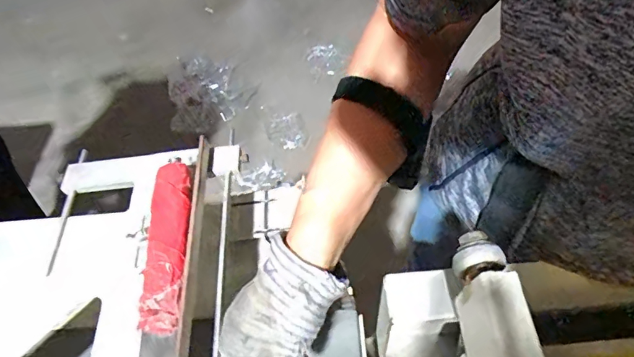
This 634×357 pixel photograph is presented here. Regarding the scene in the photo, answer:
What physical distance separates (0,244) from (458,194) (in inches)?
20.34

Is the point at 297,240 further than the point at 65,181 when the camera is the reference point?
No

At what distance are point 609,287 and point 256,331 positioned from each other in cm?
28.6

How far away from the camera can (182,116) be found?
1.544 metres

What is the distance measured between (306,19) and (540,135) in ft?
5.450

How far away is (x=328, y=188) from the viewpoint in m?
0.339

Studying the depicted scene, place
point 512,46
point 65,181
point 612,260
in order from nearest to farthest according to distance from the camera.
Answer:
point 512,46
point 612,260
point 65,181

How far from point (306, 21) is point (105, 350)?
1643 millimetres

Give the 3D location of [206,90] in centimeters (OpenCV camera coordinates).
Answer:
(-38.8, -30.7, 160.8)

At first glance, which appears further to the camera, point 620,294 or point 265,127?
point 265,127

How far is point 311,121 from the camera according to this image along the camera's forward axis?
1.581 m

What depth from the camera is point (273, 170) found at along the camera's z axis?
1451 mm

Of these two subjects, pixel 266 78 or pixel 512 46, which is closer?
pixel 512 46

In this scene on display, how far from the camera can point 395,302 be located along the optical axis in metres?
0.388

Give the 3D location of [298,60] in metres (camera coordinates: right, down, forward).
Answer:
(-0.073, -0.453, 1.761)

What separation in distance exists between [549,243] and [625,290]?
6.8cm

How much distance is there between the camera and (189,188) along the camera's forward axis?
1.275 feet

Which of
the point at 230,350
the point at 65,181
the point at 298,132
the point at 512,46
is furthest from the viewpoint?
the point at 298,132

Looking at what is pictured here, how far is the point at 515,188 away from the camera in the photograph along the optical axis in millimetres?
385

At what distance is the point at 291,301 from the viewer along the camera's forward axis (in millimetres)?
313

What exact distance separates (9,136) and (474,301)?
1.569 metres

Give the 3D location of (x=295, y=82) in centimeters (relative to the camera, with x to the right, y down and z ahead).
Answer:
(-8.0, -35.7, 170.9)

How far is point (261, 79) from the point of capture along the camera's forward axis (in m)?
1.696
